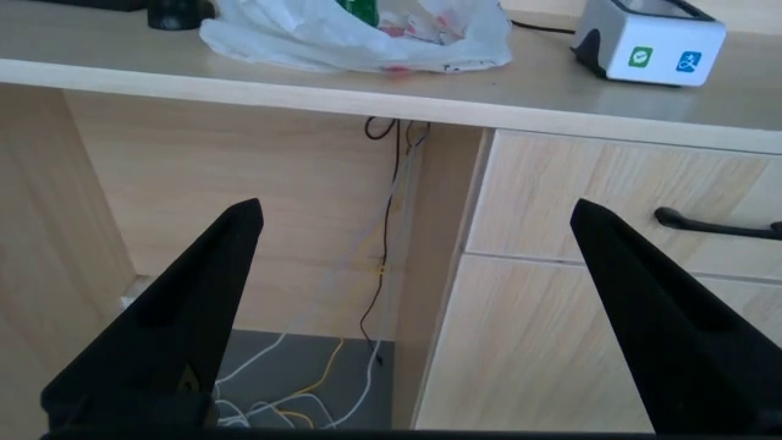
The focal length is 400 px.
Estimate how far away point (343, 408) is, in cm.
100.9
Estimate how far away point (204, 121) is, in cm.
78.7
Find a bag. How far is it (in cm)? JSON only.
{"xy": [324, 49], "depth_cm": 28.9}
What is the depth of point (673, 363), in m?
0.082
